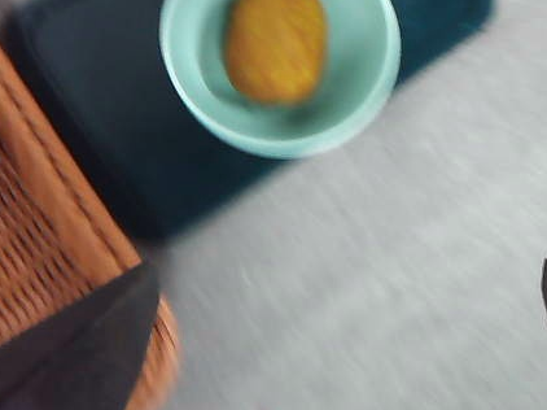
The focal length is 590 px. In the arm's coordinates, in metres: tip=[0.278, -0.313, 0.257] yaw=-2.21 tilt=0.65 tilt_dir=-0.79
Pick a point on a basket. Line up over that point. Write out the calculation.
Basket: at (25, 239)
Going straight down, the gripper lands at: (312, 294)
Offset right in the picture ~ -0.155 m
Offset up in the picture ~ 0.029 m
Picture right, in the arm's axes = (cos(yaw), sin(yaw)) = (cos(-2.21), sin(-2.21)) = (-0.597, -0.803)
Picture up, in the arm's axes = (-sin(yaw), cos(yaw)) = (0.803, -0.597)
Move = offset right * picture right + offset up * picture up = -0.155 * (-0.597, -0.803) + 0.029 * (0.803, -0.597) = (0.116, 0.107) m
Goal = tip + move = (0.278, -0.313) + (0.116, 0.107) = (0.394, -0.206) m
Length of the move = sqrt(0.116**2 + 0.107**2) = 0.158 m
Already lined up (within 0.02 m)? 0.158 >= 0.02, so no
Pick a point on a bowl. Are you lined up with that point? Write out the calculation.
Bowl: at (357, 86)
Going straight down, the gripper lands at: (312, 294)
Offset right in the picture ~ 0.021 m
Offset up in the picture ~ 0.112 m
Picture right, in the arm's axes = (cos(yaw), sin(yaw)) = (cos(-2.21), sin(-2.21)) = (-0.597, -0.803)
Picture up, in the arm's axes = (-sin(yaw), cos(yaw)) = (0.803, -0.597)
Move = offset right * picture right + offset up * picture up = 0.021 * (-0.597, -0.803) + 0.112 * (0.803, -0.597) = (0.077, -0.084) m
Goal = tip + move = (0.278, -0.313) + (0.077, -0.084) = (0.355, -0.397) m
Length of the move = sqrt(0.077**2 + (-0.084)**2) = 0.114 m
Lined up (within 0.02 m)? 0.114 >= 0.02, so no
